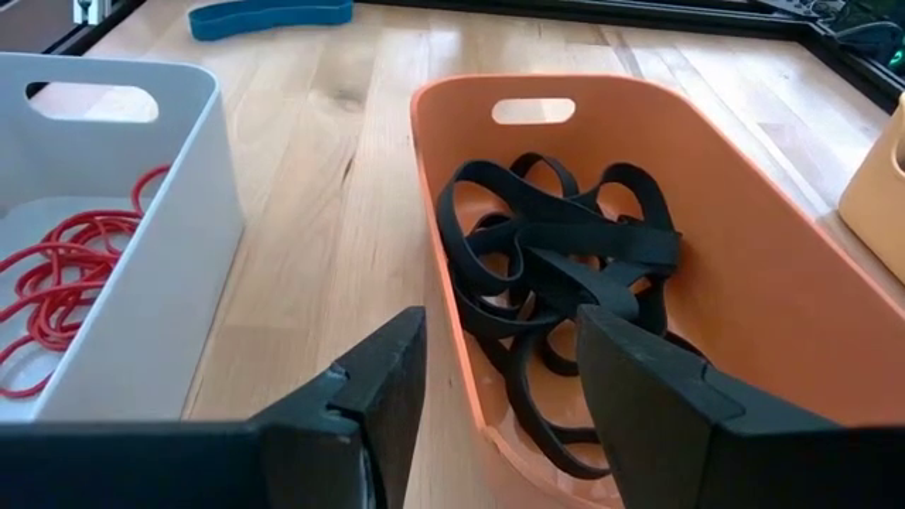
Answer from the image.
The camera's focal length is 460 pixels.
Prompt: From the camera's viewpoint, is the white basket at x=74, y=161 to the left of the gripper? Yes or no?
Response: yes

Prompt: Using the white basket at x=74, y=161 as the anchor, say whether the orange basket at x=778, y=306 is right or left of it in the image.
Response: right

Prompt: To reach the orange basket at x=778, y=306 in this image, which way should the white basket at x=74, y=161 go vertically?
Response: down

